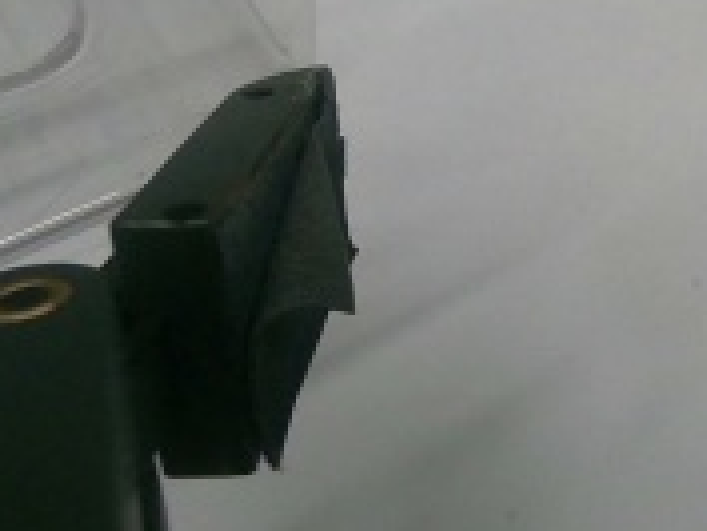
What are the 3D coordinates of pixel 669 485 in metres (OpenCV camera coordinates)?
(0.049, 0.035, 0.132)

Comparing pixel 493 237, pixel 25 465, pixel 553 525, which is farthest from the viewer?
pixel 493 237

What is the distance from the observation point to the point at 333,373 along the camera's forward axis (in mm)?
140

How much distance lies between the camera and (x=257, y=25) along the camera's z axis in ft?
0.465

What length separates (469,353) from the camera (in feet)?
0.465

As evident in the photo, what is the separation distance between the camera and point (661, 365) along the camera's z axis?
0.141 m

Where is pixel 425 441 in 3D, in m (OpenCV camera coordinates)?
(0.011, 0.027, 0.135)

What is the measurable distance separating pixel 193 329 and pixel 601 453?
0.260 feet

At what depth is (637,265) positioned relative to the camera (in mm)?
149

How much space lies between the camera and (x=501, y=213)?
0.154 meters

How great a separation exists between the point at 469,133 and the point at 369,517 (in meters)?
0.071

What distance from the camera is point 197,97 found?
0.520 ft

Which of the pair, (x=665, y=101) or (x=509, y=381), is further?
(x=665, y=101)

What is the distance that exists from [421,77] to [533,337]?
5.7 cm

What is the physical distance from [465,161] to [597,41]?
1.71 inches

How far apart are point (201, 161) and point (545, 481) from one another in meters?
0.076

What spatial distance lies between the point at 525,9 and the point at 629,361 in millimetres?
80

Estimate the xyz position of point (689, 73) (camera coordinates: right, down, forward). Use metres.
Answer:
(0.070, -0.040, 0.171)

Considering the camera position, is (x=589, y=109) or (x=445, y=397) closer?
(x=445, y=397)

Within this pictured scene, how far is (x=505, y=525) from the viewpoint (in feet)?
0.424

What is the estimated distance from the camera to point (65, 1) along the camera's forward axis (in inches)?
4.96

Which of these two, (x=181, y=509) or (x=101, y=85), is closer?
(x=181, y=509)

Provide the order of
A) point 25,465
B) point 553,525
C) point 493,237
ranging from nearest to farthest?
point 25,465 < point 553,525 < point 493,237
